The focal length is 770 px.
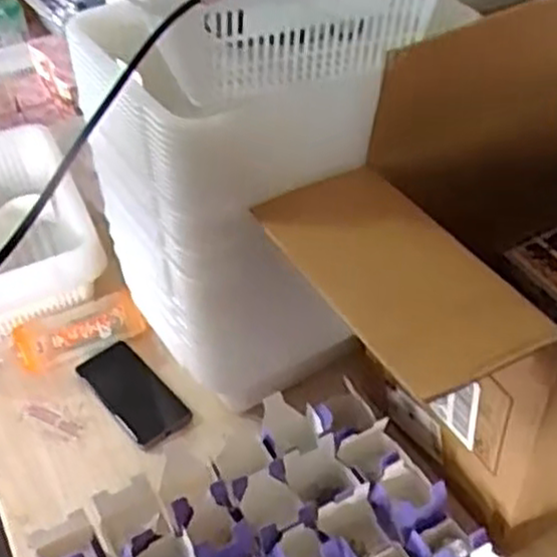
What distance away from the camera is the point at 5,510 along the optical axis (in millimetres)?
864

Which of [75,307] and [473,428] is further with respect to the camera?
[75,307]

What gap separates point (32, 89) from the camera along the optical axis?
4.630 ft

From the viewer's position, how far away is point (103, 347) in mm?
1006

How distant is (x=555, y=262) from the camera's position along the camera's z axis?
91.1cm

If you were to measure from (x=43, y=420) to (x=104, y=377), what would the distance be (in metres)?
0.09

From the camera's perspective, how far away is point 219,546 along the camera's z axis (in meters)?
0.73

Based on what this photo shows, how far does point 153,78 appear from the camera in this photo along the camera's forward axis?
25.01 inches

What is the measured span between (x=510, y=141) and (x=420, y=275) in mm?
250

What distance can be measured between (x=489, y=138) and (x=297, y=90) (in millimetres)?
237

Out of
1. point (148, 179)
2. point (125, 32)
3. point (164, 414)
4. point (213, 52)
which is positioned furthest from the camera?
point (164, 414)

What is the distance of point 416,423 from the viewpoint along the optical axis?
0.85 m

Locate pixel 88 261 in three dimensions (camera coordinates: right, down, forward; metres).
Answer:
(-0.247, -0.022, 0.999)

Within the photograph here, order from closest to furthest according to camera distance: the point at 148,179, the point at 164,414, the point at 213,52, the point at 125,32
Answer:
the point at 213,52 < the point at 148,179 < the point at 125,32 < the point at 164,414

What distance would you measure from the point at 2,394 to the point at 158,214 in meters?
0.42

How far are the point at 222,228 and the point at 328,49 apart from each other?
17.4 centimetres

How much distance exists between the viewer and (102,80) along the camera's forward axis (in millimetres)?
705

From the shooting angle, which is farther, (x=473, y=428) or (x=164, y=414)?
(x=164, y=414)

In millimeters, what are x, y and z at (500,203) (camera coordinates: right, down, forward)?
(244, -83, 840)

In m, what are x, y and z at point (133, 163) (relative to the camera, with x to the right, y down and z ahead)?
(-0.134, -0.107, 0.711)

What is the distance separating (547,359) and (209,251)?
297 mm

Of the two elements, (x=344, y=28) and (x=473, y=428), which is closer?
(x=344, y=28)

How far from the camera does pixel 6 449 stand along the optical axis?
931mm
